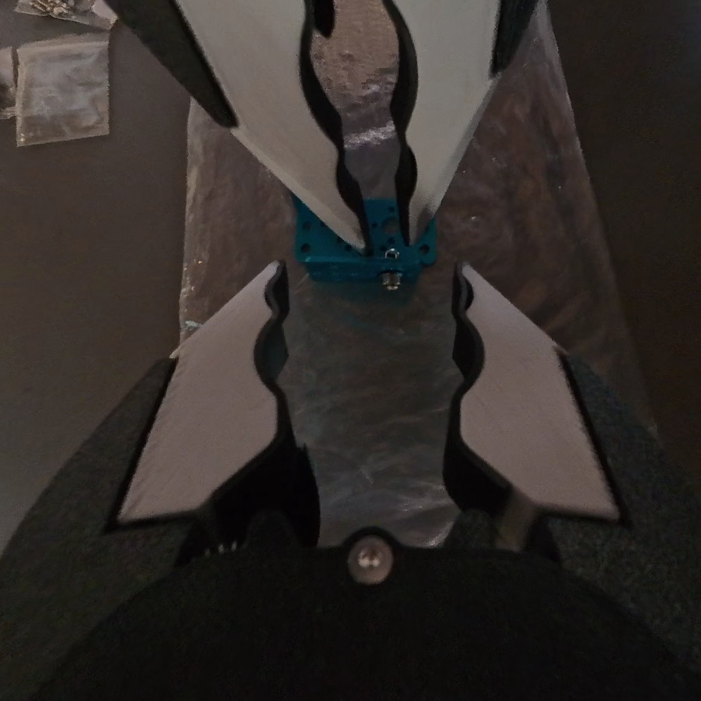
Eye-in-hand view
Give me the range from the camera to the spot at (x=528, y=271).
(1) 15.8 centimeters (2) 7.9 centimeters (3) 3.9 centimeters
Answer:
1
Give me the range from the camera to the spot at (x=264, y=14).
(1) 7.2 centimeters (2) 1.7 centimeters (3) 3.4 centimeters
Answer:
1
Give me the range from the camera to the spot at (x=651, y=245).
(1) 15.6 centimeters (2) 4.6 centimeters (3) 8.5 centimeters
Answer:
1
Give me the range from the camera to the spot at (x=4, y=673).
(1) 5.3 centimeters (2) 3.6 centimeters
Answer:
1
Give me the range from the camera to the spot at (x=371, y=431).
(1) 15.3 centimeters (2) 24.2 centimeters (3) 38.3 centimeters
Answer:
1
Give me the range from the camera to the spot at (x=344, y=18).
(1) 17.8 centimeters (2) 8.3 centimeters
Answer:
1
